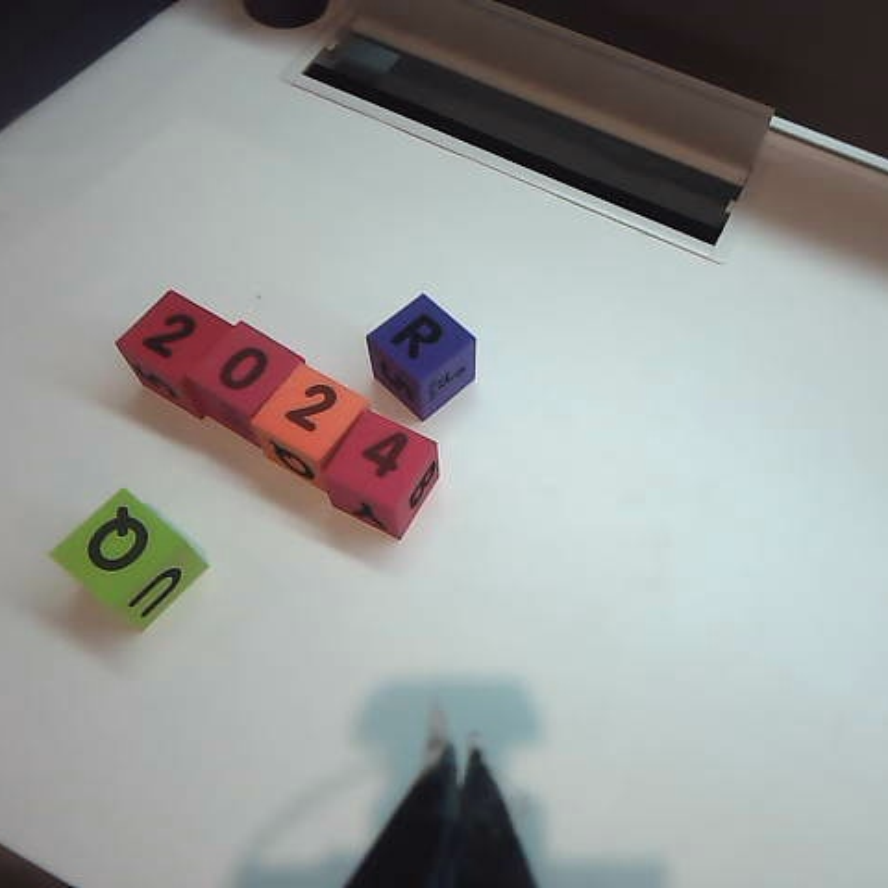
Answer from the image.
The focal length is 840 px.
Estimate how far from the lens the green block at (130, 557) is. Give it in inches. The depth is 18.2 in.
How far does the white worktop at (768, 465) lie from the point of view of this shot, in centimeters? It's about 57.7 cm away.
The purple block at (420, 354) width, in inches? roughly 2.7 in
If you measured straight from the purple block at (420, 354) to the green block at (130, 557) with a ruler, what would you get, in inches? Roughly 8.0 in.
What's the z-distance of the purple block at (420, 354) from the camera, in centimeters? Looks like 53.6 cm.
